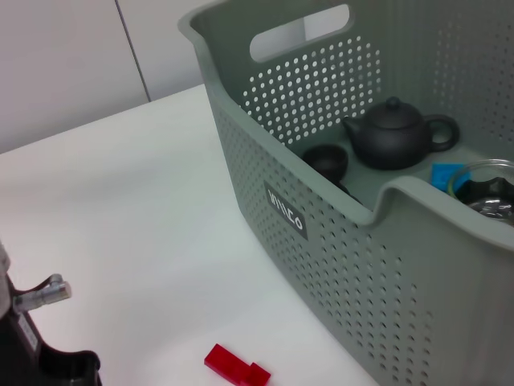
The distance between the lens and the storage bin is 9.0 in.
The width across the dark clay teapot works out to 3.7 in.
